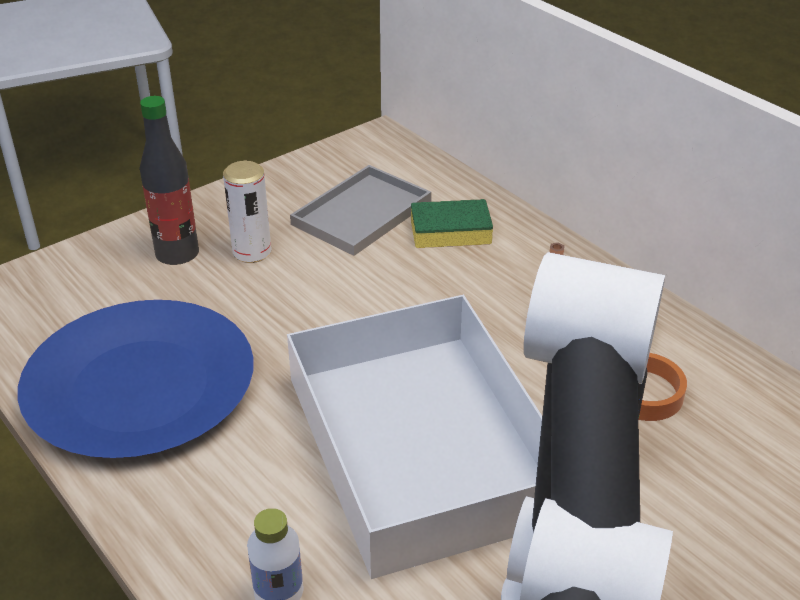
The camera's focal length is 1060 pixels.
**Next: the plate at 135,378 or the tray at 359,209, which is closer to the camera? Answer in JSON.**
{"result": "plate"}

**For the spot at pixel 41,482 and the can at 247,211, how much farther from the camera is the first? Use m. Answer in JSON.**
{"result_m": 0.63}

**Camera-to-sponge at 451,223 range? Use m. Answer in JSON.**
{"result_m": 1.45}

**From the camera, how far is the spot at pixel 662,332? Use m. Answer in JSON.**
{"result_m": 1.32}

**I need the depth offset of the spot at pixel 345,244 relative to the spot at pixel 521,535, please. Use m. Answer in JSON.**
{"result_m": 0.54}

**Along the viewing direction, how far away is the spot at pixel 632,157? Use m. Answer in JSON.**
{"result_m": 1.35}

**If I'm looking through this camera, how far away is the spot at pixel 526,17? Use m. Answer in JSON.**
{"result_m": 1.40}

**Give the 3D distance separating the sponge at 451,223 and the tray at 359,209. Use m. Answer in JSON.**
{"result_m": 0.15}

